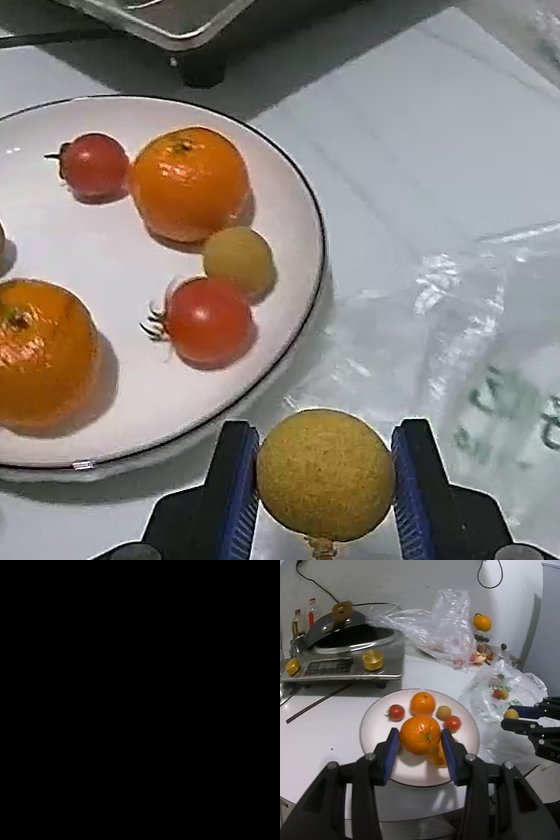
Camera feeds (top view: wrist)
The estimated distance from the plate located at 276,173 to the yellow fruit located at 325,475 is 16.1 cm.
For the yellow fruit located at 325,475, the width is 2.5 cm.
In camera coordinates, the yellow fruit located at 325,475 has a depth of 10.9 cm.
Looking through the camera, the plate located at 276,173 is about 25.1 cm away.
